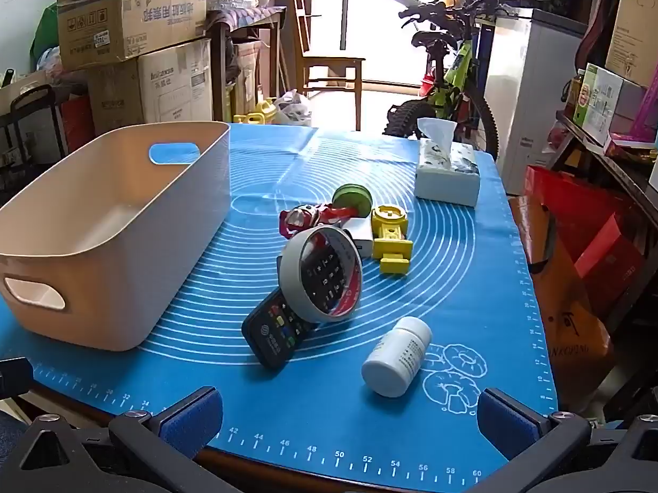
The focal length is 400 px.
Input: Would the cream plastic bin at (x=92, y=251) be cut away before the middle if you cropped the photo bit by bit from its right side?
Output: No.
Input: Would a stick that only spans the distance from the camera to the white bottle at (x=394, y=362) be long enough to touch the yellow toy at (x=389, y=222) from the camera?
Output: No.
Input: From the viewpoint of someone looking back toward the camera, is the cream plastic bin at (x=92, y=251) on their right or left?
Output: Right.
